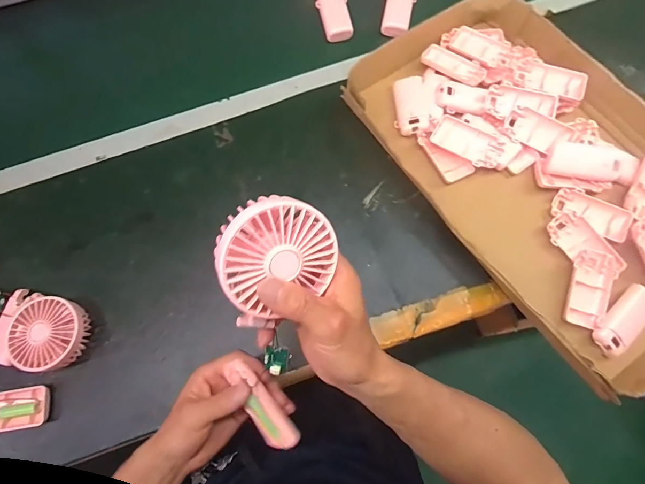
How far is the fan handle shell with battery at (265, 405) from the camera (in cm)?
35.9
